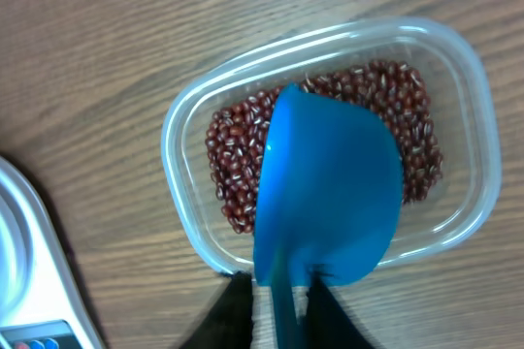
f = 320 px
Judging by eye, the bowl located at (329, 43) is 141 millimeters from the camera.
Judging by eye, the scale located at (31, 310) is 255 millimeters from the camera.
The scale is positioned to the gripper's left.
Depth aside, aligning with the bowl needs a move of 20 millimeters to the right and 66 millimeters up.
For the arm to point straight at the scale, its up/down shift in the gripper's own frame is 137 millimeters down.
